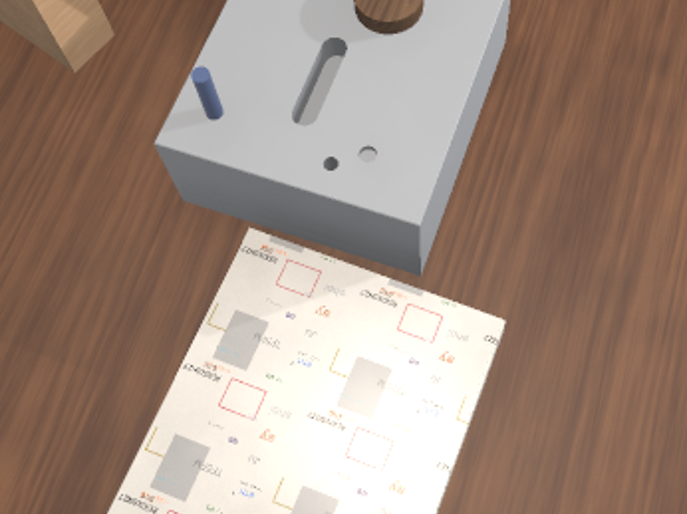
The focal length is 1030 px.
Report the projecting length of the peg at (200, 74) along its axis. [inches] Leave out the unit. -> 1.3
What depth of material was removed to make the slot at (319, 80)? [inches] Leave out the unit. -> 0.6
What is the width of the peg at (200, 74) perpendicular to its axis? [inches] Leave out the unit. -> 0.3
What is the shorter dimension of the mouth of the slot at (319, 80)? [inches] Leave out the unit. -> 0.5
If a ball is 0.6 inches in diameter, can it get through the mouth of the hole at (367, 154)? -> no
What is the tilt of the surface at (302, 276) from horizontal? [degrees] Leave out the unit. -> 0
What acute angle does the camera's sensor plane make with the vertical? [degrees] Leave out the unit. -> 68
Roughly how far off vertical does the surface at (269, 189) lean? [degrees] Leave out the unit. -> 1
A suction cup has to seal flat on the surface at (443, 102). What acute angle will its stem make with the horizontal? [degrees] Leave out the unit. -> 90
